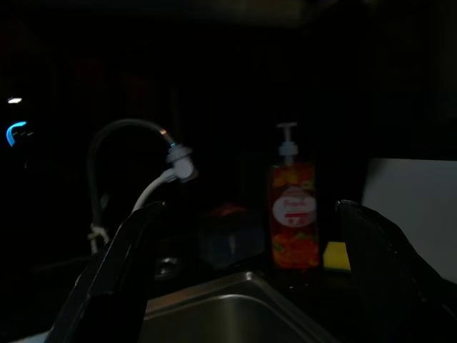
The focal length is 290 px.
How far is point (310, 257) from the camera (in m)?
0.52
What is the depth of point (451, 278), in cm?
44.2
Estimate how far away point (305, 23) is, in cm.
66.8
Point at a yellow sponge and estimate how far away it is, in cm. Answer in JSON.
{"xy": [335, 255], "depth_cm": 50.8}
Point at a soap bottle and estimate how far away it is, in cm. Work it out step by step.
Location: (293, 192)
Edges: (288, 122), (295, 269)
Size in pixels = sqrt((295 - 288)**2 + (269 - 122)**2) = 147 px
Real size ~ 26.5 cm
Distance from the camera = focal length * real size / size in pixels = 290 * 26.5 / 147 = 52.3 cm
